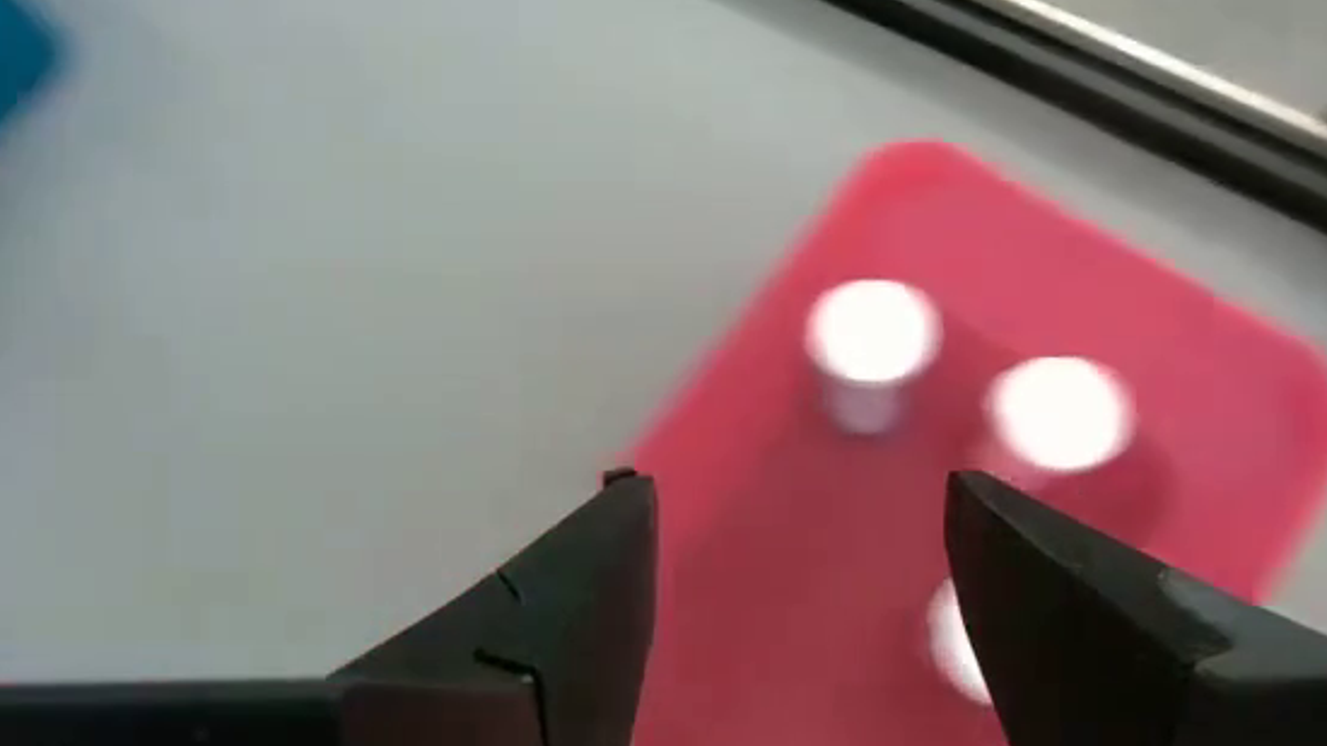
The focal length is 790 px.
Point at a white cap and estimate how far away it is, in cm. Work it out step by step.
Position in the image: (1057, 406)
Edges: (1060, 358), (1060, 471)
Size in the image = 471 − 358 = 113 px
True size ≈ 2.7 cm
Depth = focal length × true size / size in the image = 790 × 2.7 / 113 = 18.9 cm
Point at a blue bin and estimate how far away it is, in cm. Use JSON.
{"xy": [22, 35], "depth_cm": 32.4}
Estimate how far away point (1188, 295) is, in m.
0.252
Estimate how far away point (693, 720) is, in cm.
22.6
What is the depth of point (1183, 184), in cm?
26.7
